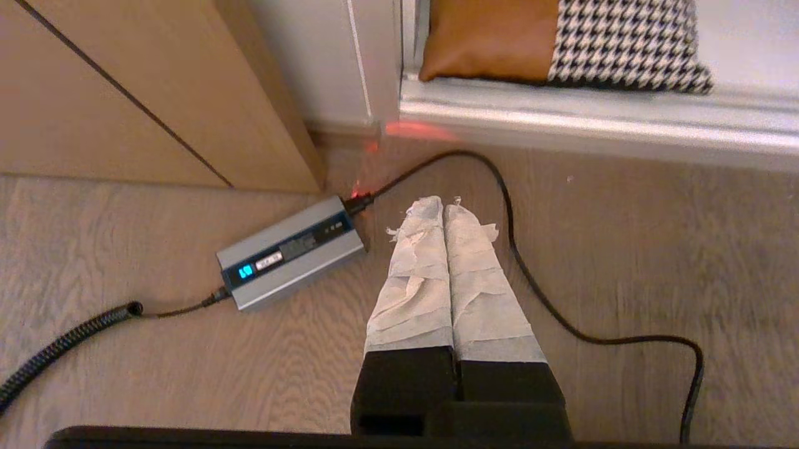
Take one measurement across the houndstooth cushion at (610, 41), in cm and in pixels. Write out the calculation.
Real size: about 21.1 cm
Opposite edges: (556, 39), (696, 46)
Size in pixels = sqrt((696 - 556)^2 + (46 - 39)^2) = 140 px
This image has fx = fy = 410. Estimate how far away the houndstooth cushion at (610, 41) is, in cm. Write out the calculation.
Distance from the camera = focal length * real size / size in pixels = 410 * 21.1 / 140 = 61.8 cm
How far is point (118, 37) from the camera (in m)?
0.353
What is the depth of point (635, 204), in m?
0.698
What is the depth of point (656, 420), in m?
0.605
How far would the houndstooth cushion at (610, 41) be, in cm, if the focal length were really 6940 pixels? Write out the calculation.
Distance from the camera = focal length * real size / size in pixels = 6940 * 21.1 / 140 = 1046.0 cm
